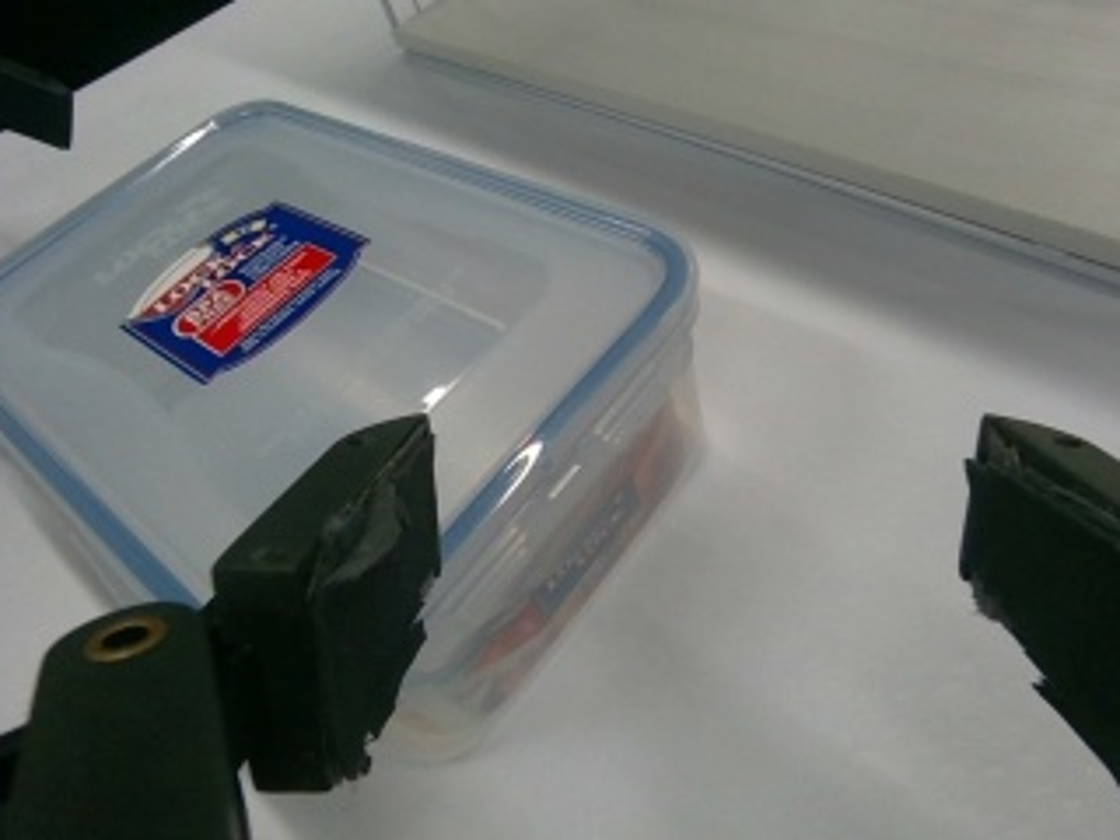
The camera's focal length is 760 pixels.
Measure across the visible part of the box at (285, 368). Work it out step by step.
True size ≈ 18.2 cm
Edge pixels: (27, 245), (634, 534)
Apparent size = sqrt((634 - 27)^2 + (534 - 245)^2) = 672 px
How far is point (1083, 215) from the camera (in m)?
0.22
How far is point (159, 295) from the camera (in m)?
0.18
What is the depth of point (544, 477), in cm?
14.2
